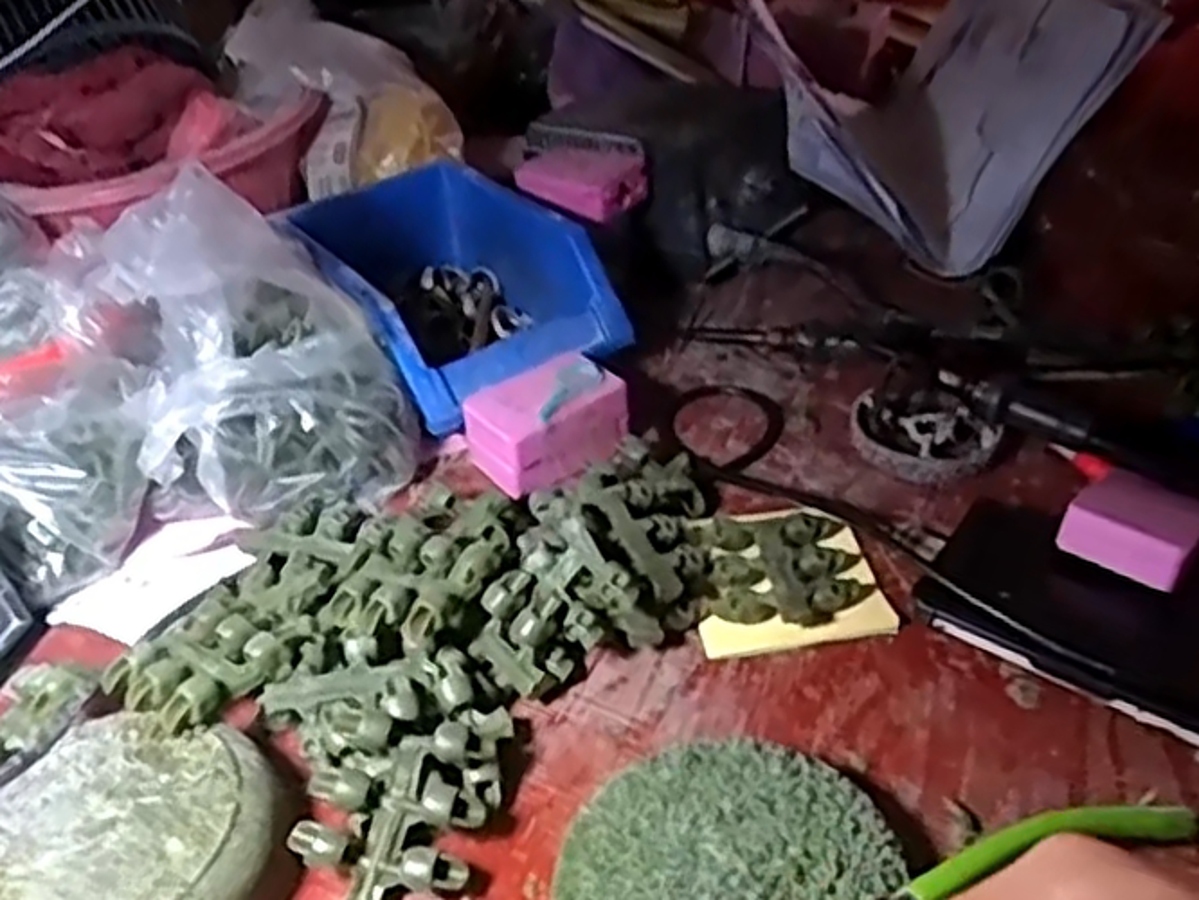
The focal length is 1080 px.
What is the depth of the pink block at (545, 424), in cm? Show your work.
Opposite edges: (469, 457), (627, 390)
Actual size: about 8.2 cm
Size in the image = sqrt((627 - 469)^2 + (457 - 390)^2) = 172 px
Distance = focal length * actual size / size in the image = 1080 * 8.2 / 172 = 51.5 cm
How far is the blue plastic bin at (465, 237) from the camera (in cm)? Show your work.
Opposite edges: (270, 219), (633, 341)
Actual size: about 20.9 cm
Size in the image = sqrt((633 - 270)^2 + (341 - 219)^2) = 383 px
Distance = focal length * actual size / size in the image = 1080 * 20.9 / 383 = 58.9 cm
